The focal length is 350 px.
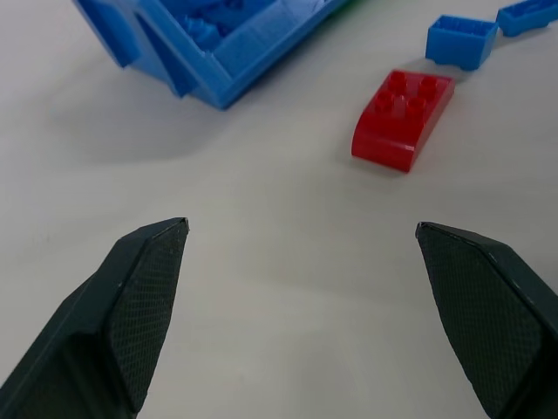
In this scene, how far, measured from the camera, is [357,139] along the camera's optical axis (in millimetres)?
185

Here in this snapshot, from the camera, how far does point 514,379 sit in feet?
0.202

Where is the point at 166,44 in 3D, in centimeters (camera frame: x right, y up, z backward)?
(-7.0, 10.4, -21.3)

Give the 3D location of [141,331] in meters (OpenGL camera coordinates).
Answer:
(-0.028, -0.024, -0.069)

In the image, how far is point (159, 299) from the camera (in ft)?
0.257

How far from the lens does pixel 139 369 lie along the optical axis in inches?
2.69

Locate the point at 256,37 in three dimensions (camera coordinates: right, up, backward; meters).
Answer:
(-0.014, 0.114, -0.225)

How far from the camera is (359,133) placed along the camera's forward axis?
183 millimetres

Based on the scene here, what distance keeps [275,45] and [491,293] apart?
0.683 feet

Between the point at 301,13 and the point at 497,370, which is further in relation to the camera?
the point at 301,13

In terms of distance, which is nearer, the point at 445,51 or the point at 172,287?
the point at 172,287

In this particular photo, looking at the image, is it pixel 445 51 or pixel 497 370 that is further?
pixel 445 51

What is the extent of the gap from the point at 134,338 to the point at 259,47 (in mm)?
206

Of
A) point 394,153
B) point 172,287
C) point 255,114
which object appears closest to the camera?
point 172,287

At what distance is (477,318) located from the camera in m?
0.073

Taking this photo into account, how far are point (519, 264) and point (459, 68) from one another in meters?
0.188

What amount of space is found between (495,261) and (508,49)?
0.678ft

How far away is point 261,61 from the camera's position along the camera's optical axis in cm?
22.5

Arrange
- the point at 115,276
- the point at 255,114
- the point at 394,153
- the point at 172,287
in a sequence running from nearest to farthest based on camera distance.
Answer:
the point at 115,276
the point at 172,287
the point at 394,153
the point at 255,114

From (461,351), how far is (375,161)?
0.121 meters

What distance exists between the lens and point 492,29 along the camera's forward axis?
0.206m

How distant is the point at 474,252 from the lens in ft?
0.249
